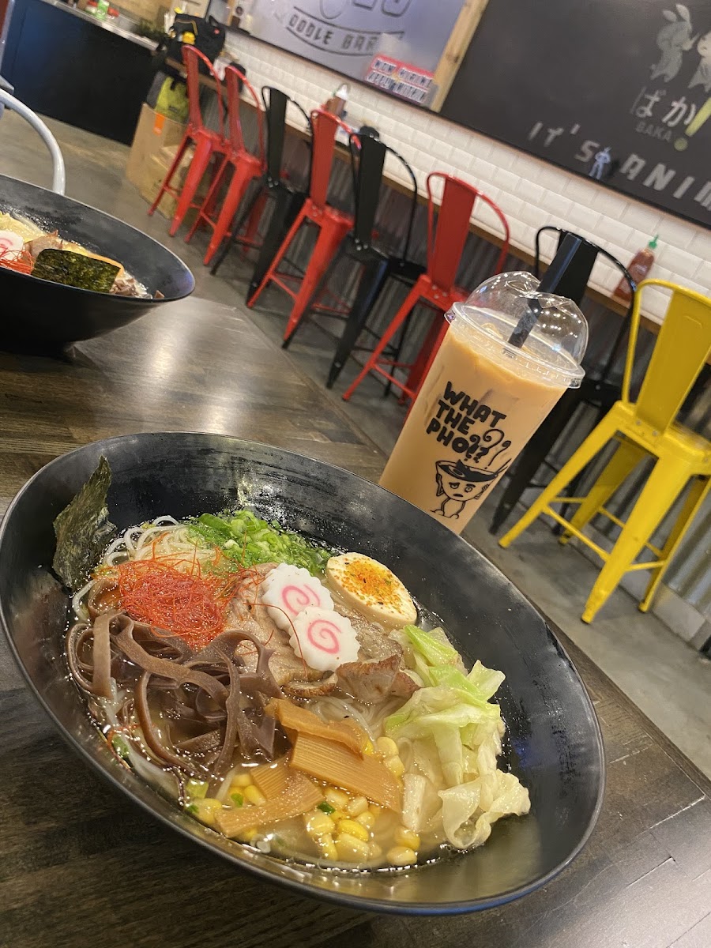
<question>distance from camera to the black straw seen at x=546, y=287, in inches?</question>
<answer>20.1 inches</answer>
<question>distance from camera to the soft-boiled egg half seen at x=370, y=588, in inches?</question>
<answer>14.8 inches</answer>
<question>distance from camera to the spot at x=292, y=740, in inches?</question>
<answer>11.7 inches</answer>
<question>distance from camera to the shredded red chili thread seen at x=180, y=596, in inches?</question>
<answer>13.3 inches</answer>
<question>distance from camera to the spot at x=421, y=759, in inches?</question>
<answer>12.6 inches</answer>
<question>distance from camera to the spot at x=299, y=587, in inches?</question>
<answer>14.2 inches</answer>
